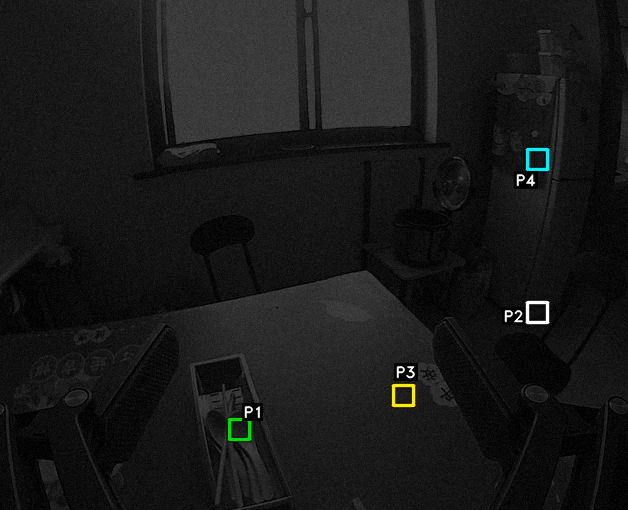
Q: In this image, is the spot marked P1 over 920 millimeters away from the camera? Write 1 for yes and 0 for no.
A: 0
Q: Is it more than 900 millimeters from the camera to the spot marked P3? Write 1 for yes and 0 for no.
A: 0
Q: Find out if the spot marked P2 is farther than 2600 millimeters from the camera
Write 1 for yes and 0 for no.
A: 0
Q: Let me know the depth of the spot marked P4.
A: ~1351 millimeters
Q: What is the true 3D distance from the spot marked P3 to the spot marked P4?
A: ~1469 millimeters
